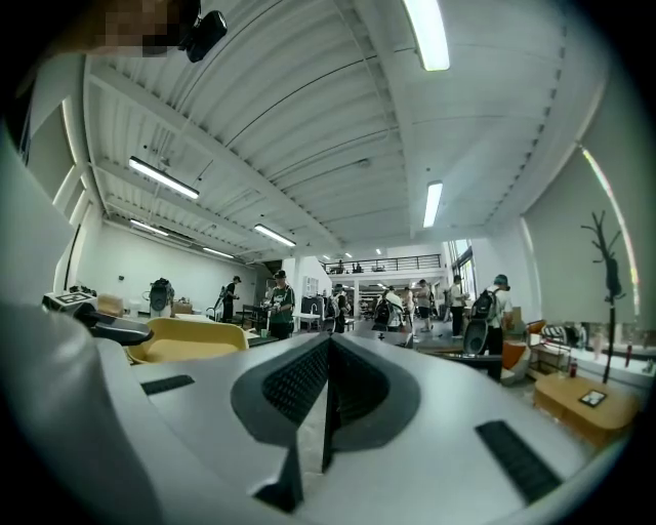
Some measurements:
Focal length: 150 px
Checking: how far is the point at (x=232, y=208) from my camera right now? I'd say 2.70 metres.
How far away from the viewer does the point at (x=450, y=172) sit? Roughly 1.59 metres from the viewpoint.
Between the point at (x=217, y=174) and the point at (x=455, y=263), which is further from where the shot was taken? The point at (x=455, y=263) lies farther out.
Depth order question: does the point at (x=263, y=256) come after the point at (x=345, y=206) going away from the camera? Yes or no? yes
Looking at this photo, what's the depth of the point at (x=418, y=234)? Somewhere near 3.34 metres.
